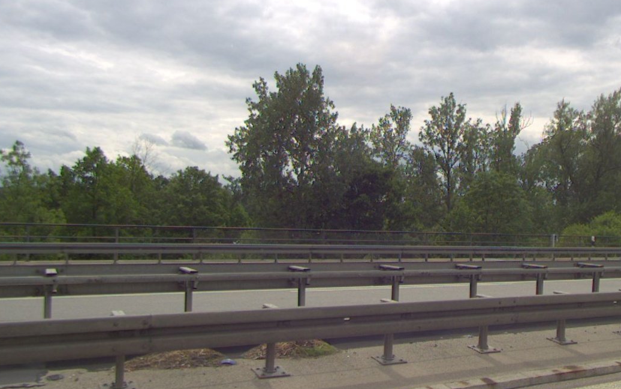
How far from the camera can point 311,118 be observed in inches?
2243

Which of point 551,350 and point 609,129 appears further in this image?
point 609,129

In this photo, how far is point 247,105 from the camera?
59.3 m

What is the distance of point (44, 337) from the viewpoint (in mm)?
4484

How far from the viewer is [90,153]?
72978 millimetres

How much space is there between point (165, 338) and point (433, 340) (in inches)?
133

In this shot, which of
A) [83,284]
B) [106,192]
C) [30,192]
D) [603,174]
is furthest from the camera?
[106,192]

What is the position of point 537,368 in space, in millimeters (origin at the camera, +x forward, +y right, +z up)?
(6063, 2446, -1798)

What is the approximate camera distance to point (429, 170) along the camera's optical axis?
2878 inches

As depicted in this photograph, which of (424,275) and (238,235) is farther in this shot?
(238,235)

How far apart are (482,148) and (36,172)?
47684 mm

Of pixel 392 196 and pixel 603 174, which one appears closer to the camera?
pixel 392 196

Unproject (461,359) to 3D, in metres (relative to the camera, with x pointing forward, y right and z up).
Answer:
(6.21, 1.65, -1.71)

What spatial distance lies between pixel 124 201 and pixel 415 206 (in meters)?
35.4

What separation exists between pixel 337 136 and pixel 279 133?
24.0 feet

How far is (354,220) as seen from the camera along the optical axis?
5910 centimetres

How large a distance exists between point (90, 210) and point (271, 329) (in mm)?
74438

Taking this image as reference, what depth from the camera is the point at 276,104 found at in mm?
52411

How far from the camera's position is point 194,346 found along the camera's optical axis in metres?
4.90

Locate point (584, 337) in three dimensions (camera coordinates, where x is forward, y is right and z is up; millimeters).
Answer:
(7362, 3610, -1794)

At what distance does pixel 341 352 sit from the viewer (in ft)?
20.6

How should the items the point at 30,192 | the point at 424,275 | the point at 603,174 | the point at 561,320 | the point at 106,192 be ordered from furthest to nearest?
the point at 106,192 → the point at 603,174 → the point at 30,192 → the point at 424,275 → the point at 561,320

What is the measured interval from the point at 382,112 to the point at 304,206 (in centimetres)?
2194
